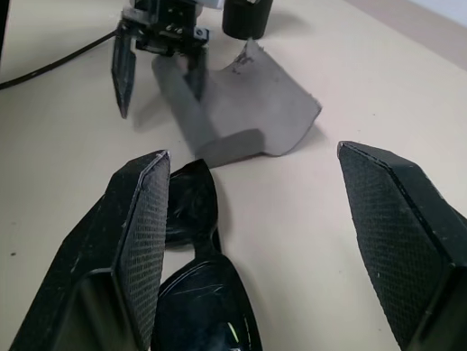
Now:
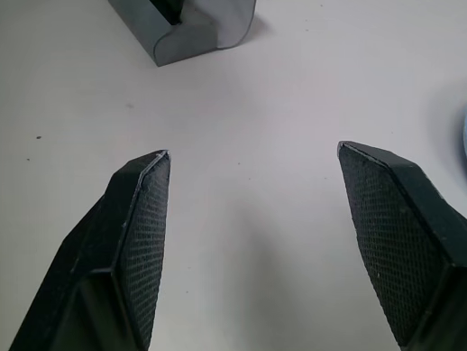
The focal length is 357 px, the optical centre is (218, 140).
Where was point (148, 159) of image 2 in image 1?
on the gripper
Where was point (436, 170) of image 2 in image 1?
out of view
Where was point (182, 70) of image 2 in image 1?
[228, 175]
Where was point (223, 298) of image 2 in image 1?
out of view
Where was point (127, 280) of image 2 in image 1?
on the gripper
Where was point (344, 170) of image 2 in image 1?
on the gripper
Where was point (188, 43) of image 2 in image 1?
[237, 148]
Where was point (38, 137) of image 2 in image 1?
hidden
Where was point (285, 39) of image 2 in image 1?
hidden
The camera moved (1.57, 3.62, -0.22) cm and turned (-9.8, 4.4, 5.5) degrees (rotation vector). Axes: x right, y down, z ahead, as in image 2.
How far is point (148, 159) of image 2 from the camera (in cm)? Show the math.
Match in image 1: it moves with the camera, so can't triangulate
Depth ≈ 8.8 cm
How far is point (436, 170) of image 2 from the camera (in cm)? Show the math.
Match in image 1: out of view, so can't triangulate
Depth ≈ 23.7 cm
